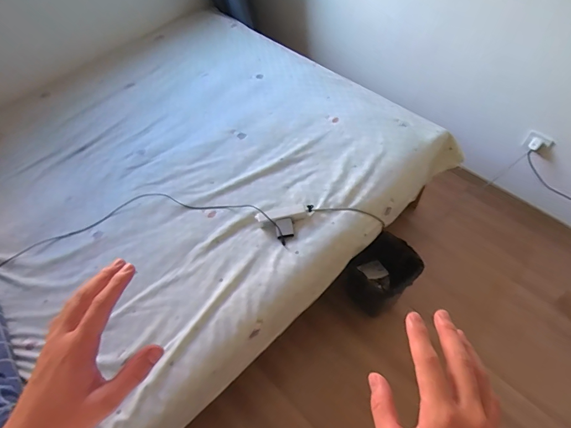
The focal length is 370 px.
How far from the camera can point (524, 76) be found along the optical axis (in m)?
1.639

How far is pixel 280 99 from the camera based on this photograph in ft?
5.331

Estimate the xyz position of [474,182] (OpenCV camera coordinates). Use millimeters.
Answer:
(978, -162, 1935)

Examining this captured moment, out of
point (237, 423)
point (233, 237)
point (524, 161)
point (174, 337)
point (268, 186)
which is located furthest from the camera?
point (524, 161)

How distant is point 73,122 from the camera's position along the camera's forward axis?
1479 millimetres

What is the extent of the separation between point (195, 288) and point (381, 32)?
155.5 cm

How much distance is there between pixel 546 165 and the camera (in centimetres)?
157.2

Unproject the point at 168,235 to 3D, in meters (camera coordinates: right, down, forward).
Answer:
(-0.376, 0.068, 1.202)

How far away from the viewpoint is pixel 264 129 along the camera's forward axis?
58.86 inches

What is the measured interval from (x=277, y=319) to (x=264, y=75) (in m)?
1.139

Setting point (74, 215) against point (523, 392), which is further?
point (523, 392)

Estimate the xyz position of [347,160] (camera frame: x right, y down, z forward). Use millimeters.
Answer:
(227, -195, 1363)

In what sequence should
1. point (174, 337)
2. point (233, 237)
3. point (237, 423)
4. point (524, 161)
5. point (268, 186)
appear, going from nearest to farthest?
point (174, 337) → point (233, 237) → point (268, 186) → point (237, 423) → point (524, 161)

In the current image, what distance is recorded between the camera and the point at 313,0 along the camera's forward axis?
201.9cm

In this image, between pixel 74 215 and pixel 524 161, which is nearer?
pixel 74 215

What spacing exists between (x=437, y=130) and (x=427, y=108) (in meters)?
0.509

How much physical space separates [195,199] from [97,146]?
1.588 ft

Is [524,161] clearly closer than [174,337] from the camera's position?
No

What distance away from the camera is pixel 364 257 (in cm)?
151.3

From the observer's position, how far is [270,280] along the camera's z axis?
1071 mm

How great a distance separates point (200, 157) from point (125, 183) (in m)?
0.277

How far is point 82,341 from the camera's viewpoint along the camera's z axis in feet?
1.047

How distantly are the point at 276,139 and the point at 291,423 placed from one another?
1.088m
